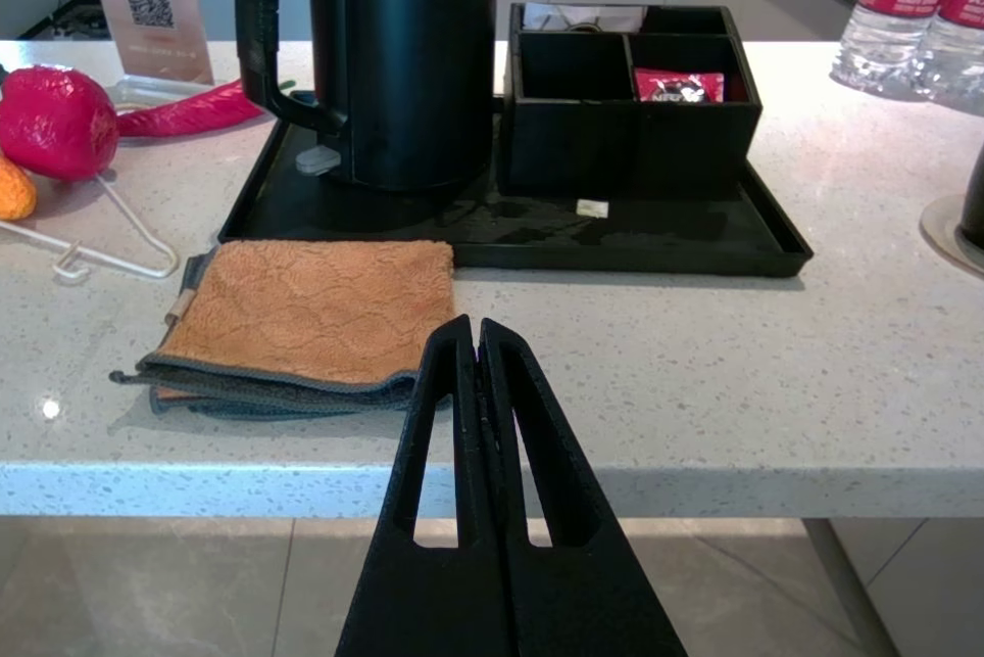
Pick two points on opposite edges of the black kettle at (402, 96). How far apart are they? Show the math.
Actual span ~ 16.6 cm
Edge pixels: (248, 96), (491, 96)
Span in pixels = 491 - 248 = 243 px
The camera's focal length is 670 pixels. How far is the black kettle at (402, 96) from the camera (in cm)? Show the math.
Distance from the camera = focal length * actual span / span in pixels = 670 * 16.6 / 243 = 45.8 cm
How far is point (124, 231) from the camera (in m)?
0.44
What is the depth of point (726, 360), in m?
0.35
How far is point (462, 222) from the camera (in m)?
0.45
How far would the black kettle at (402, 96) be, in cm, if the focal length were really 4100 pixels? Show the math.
Distance from the camera = focal length * actual span / span in pixels = 4100 * 16.6 / 243 = 280.1 cm
